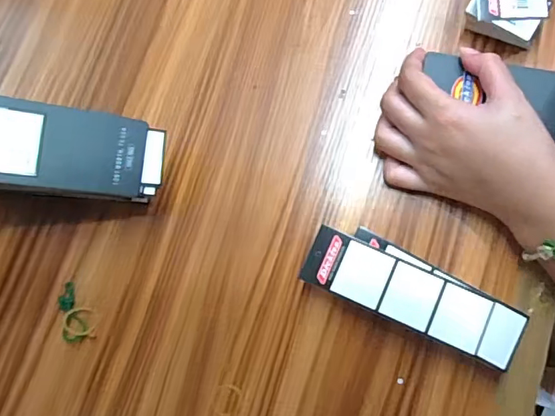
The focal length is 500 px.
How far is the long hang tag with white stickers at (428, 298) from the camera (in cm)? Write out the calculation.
Opposite edges: (311, 245), (520, 341)
Real span: about 14.5 cm
Span in pixels = sqrt((520 - 311)^2 + (341 - 245)^2) = 230 px
Distance = focal length * real span / span in pixels = 500 * 14.5 / 230 = 31.5 cm
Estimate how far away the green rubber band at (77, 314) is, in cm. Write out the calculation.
Opposite edges: (69, 281), (78, 343)
Real span: about 4.3 cm
Span in pixels = sqrt((78 - 69)^2 + (343 - 281)^2) = 63 px
Distance = focal length * real span / span in pixels = 500 * 4.3 / 63 = 34.1 cm
